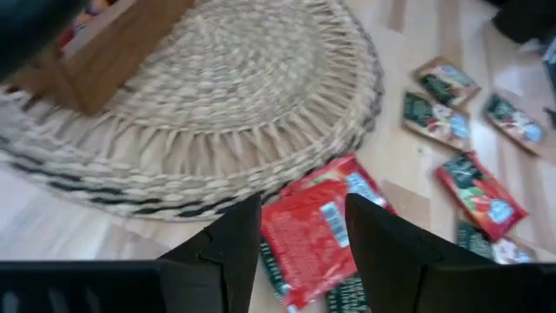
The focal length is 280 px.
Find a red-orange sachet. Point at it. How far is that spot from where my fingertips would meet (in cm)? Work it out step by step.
Where the fingertips would meet: at (305, 208), depth ≈ 11.0 cm
Red-orange sachet: at (306, 230), depth ≈ 18.9 cm
Ahead = object depth - fingertip depth = 18.9 - 11.0 = 7.9 cm
Right of the fingertips ≈ 0.8 cm
Down from the fingertips ≈ 2.9 cm
Straight-line distance = √(ahead² + right² + down²) = √(7.9² + 0.8² + 2.9²) = 8.5 cm
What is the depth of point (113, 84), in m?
0.206
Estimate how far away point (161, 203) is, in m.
0.182
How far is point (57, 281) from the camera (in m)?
0.034
